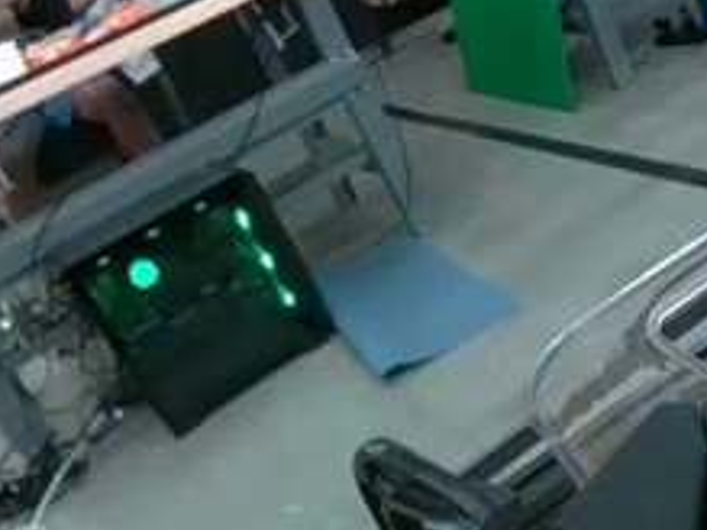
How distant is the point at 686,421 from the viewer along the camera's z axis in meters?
0.094

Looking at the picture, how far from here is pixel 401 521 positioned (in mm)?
399

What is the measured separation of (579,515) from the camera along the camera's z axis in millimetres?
75

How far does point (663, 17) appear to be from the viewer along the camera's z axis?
10.784 feet

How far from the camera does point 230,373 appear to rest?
271.3 cm

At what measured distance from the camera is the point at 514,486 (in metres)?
0.377

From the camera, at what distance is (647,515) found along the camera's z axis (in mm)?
74
